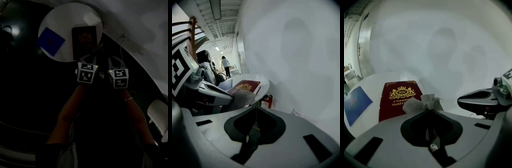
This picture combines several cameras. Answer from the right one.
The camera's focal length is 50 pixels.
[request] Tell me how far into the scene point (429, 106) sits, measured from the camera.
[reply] 10.6 cm.
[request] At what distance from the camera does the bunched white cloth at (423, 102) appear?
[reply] 11.6 cm.
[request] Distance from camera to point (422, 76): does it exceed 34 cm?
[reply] Yes.
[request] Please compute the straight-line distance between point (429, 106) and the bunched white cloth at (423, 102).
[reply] 1.7 cm.
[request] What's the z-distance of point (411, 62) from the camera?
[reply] 43.3 cm.
